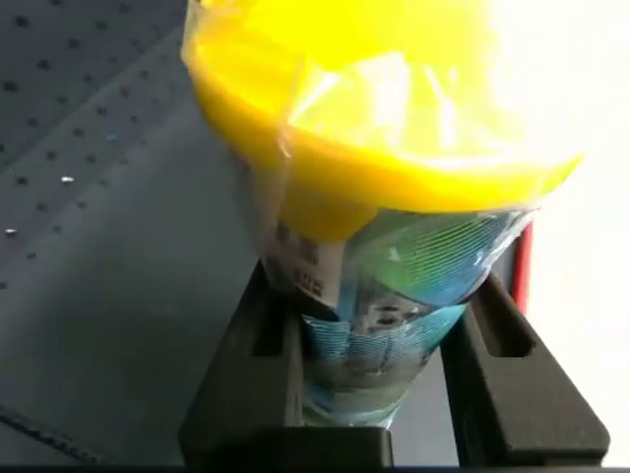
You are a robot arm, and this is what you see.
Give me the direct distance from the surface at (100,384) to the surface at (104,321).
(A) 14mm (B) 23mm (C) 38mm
C
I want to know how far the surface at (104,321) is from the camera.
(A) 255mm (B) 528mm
A
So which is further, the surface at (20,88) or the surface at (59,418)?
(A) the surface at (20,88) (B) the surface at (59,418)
A
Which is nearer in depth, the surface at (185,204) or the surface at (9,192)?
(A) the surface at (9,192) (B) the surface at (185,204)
A
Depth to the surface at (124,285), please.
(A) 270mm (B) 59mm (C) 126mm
A
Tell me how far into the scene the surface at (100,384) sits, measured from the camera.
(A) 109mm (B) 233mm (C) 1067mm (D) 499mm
B
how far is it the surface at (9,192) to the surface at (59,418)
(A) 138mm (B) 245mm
A
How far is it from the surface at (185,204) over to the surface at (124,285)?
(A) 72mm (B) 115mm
A
